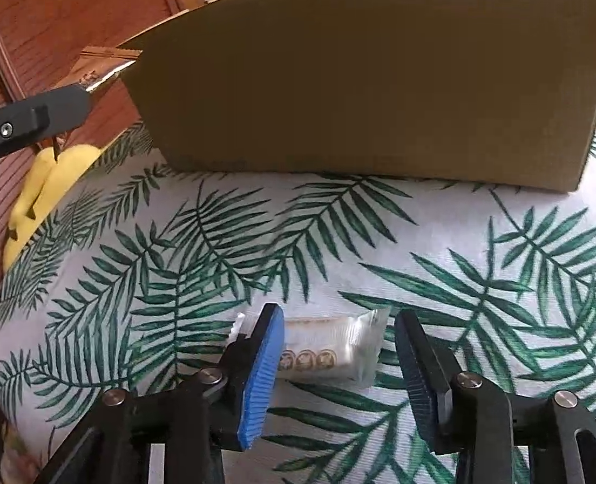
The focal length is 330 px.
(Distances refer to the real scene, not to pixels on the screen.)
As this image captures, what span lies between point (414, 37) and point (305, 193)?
11.2 cm

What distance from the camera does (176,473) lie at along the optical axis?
5.0cm

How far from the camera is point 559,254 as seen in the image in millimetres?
122

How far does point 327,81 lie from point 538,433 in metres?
0.166

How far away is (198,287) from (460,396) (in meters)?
0.144

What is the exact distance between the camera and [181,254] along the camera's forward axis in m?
0.198

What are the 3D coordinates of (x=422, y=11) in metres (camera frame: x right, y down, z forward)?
(0.048, -0.095, 0.105)

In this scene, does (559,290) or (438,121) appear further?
(438,121)

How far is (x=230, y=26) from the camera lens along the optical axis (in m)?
0.142

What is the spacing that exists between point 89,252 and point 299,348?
0.212m

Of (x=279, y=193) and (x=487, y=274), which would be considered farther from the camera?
(x=279, y=193)

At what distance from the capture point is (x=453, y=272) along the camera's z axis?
0.137 meters

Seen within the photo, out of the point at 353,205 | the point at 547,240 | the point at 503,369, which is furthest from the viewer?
the point at 353,205

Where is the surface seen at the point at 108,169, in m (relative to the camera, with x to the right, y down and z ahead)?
(-0.226, -0.081, 0.339)

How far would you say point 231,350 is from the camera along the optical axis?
0.306 ft

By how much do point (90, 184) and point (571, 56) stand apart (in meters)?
0.433

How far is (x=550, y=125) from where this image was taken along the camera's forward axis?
4.60 inches

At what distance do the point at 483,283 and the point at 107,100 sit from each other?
1041mm

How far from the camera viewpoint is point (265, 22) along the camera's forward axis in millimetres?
135

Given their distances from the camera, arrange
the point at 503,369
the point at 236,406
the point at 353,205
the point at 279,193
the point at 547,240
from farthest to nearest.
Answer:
1. the point at 279,193
2. the point at 353,205
3. the point at 547,240
4. the point at 503,369
5. the point at 236,406

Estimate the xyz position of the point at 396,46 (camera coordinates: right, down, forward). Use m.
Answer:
(0.041, -0.086, 0.123)

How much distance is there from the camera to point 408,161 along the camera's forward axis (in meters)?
0.174

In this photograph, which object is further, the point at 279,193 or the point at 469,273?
the point at 279,193
